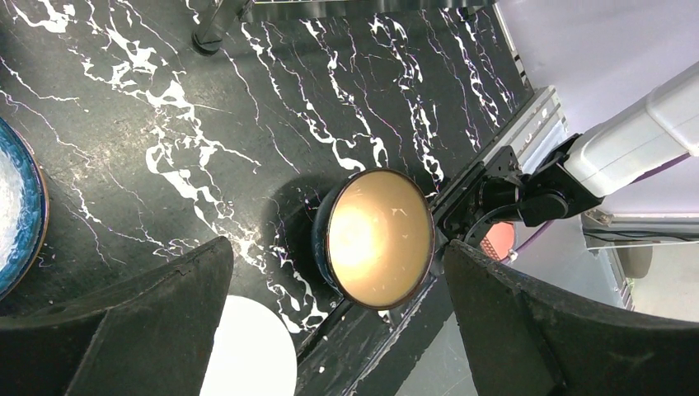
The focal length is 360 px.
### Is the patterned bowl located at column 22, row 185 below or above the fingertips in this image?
above

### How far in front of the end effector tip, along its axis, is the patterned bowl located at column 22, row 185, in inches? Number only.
1.0

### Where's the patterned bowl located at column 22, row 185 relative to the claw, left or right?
left

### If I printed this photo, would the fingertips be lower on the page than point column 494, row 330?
no

